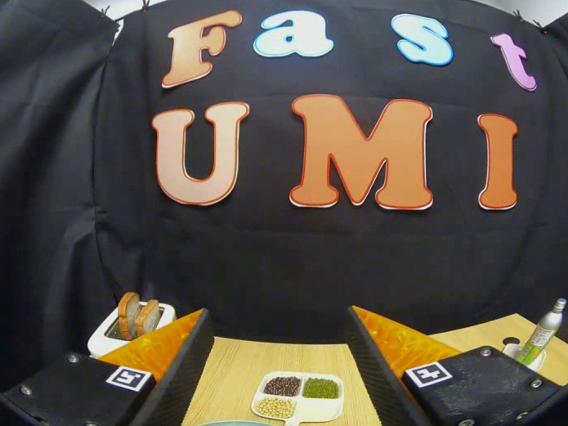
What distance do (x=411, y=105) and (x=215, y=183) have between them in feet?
1.841

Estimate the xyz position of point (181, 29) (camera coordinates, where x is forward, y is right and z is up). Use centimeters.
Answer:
(63.3, -33.7, 69.3)

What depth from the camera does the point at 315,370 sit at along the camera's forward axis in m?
0.488

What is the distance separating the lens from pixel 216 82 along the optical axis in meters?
0.645

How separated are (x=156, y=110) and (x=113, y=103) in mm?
207

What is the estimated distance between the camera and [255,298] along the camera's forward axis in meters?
0.724

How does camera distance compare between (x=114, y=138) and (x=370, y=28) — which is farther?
(x=114, y=138)

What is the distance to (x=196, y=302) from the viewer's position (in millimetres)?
769

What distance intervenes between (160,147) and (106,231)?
0.388 m

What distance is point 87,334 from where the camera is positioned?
667 mm

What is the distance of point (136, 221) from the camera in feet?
2.558

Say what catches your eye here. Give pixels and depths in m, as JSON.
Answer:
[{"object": "desk", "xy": [239, 367], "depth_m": 0.497}]

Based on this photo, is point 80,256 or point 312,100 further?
point 80,256

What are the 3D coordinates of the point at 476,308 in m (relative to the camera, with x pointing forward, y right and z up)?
(0.617, 0.590, -0.345)

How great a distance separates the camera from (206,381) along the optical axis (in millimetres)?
430

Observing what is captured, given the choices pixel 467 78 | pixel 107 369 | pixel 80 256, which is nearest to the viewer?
pixel 107 369

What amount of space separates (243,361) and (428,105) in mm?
838

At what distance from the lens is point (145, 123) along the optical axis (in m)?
0.706
